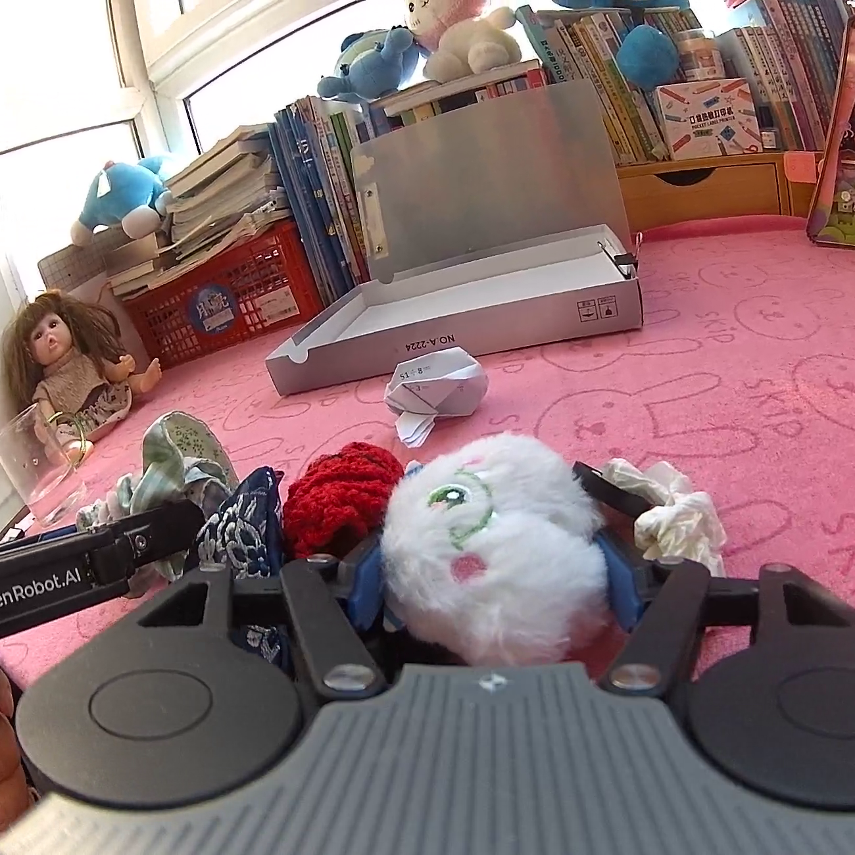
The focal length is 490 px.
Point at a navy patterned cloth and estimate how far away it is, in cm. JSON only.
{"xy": [243, 520], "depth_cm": 13.2}
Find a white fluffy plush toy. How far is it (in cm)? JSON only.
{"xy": [492, 546], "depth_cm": 11.5}
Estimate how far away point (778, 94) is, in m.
0.427
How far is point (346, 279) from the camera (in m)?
0.630
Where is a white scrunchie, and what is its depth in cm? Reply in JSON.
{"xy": [677, 513], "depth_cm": 12.7}
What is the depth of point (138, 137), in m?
0.677
